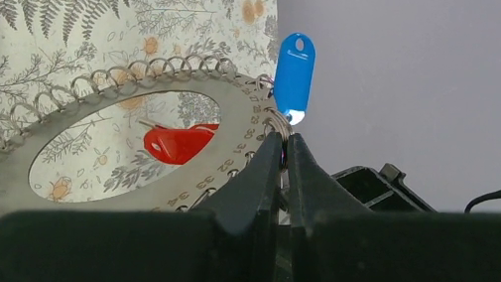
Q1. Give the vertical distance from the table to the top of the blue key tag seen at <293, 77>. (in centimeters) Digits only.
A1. 24.7

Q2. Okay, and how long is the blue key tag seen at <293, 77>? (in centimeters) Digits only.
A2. 4.2

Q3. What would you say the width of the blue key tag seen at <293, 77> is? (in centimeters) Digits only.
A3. 1.7

